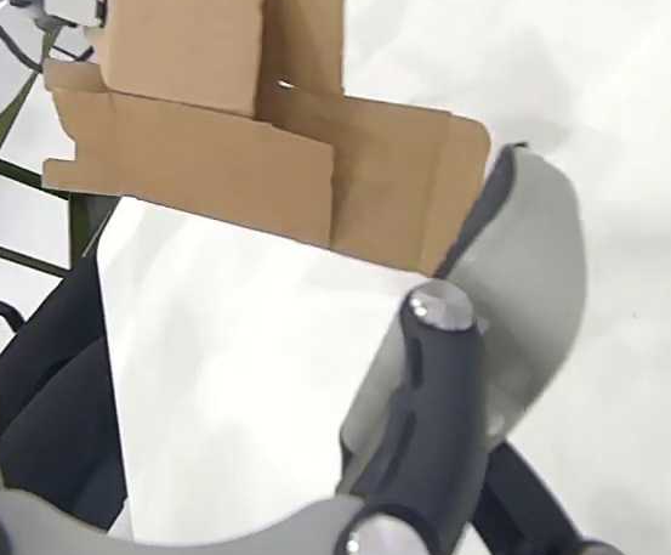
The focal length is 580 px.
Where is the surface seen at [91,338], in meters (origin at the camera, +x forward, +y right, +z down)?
(0.872, -0.370, 0.096)

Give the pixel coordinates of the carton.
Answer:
(215, 75)

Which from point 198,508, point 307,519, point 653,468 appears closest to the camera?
point 307,519

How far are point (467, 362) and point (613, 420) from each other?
8.07 inches

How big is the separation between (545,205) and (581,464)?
19.9 centimetres

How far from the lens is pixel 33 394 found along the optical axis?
0.911 m

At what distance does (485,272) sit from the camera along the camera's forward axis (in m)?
0.094

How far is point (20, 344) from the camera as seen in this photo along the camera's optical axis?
946 millimetres

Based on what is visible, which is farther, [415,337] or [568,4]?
[568,4]

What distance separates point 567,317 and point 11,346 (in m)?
1.059

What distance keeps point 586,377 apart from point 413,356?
21.2 centimetres

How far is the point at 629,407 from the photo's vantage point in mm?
258

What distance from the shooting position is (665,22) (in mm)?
270

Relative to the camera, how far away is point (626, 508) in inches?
9.95

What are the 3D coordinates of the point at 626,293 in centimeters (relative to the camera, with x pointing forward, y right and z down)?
(26.6, 11.8, 0.4)

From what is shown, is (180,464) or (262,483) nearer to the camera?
(262,483)

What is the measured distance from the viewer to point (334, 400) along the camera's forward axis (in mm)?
378

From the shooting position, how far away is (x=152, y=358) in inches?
21.66
